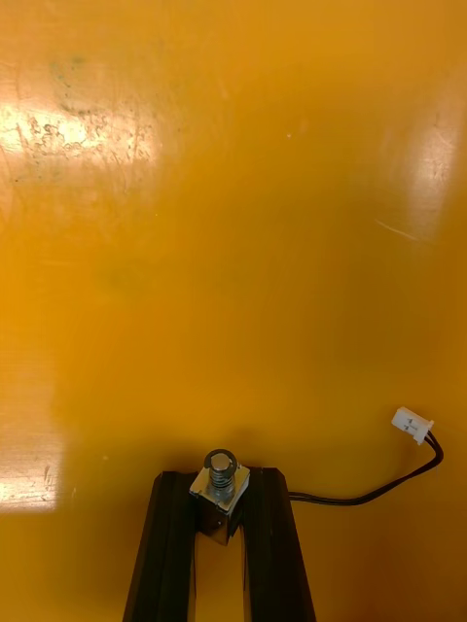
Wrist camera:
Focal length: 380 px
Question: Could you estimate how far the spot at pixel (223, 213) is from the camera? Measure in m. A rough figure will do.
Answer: That's 0.08 m.

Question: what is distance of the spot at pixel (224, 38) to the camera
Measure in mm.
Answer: Somewhere near 71 mm.

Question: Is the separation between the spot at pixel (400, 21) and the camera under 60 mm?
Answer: No

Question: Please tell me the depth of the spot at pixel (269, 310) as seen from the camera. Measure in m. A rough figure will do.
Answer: I'd estimate 0.09 m.

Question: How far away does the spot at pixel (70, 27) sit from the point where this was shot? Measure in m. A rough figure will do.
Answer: It's 0.07 m away.

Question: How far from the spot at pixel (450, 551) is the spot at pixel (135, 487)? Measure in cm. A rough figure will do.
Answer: Around 10 cm.

